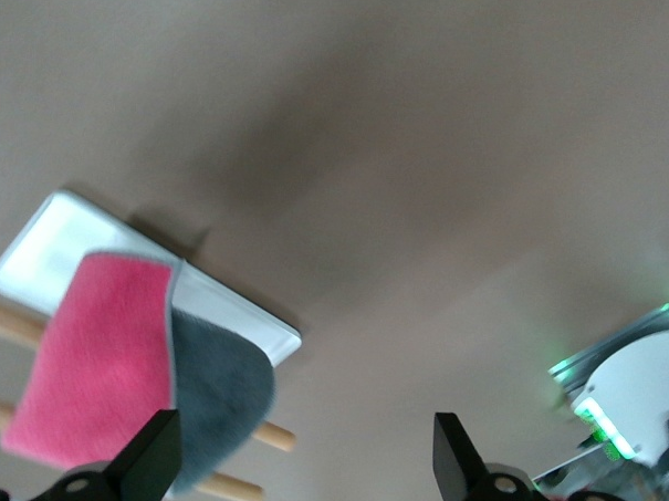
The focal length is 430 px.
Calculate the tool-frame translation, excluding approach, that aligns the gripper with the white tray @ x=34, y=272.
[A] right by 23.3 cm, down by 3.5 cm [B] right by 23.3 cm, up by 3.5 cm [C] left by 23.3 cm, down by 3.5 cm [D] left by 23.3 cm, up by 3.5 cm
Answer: D
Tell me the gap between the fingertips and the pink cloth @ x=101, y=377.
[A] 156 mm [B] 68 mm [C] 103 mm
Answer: A
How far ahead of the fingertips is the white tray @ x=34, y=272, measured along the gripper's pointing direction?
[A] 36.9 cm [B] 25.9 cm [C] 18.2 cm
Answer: C
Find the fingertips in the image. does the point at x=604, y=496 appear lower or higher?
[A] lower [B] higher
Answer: A
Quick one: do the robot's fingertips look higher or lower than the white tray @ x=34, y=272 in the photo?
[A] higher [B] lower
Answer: B
